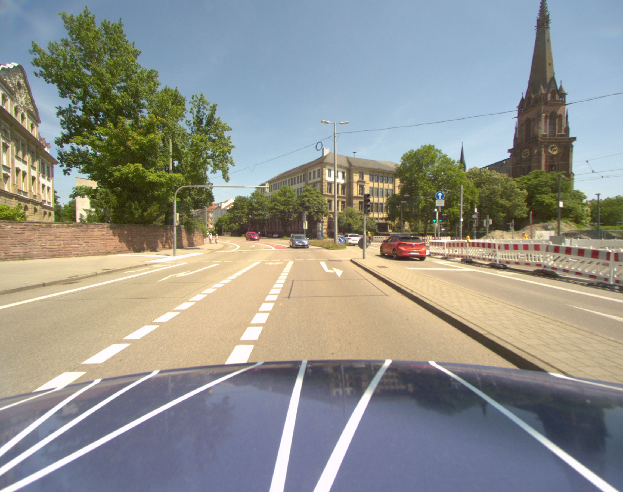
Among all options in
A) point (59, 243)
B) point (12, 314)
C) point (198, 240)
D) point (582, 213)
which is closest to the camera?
point (12, 314)

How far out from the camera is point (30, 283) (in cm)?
846

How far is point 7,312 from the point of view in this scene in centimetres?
563

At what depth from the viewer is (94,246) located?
16907mm

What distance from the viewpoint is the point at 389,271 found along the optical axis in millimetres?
9598

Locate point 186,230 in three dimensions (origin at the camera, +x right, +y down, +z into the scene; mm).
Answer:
(-13693, -1758, 26819)

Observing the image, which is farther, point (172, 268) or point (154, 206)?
point (154, 206)

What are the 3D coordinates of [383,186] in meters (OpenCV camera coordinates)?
(20.79, -17.40, 71.74)

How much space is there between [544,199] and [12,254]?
90.2 meters

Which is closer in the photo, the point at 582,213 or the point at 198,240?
the point at 198,240

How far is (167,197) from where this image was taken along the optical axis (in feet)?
67.9

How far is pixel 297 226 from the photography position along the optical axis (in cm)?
7439

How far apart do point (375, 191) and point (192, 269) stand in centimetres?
6528

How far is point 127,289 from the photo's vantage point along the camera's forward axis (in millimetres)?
7973

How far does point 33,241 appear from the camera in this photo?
46.4 feet

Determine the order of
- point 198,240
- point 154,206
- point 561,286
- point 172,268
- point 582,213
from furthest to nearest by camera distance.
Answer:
1. point 582,213
2. point 198,240
3. point 154,206
4. point 172,268
5. point 561,286

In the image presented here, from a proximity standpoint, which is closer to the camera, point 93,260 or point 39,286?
point 39,286

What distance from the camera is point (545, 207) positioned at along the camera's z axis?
64.3 m

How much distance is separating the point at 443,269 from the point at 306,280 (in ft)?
22.2

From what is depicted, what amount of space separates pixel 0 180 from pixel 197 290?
1479 inches

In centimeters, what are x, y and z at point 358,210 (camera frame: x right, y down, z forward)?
(1275, -986, 6776)

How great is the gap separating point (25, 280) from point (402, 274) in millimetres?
13785

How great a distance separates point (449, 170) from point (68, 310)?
55.9 metres
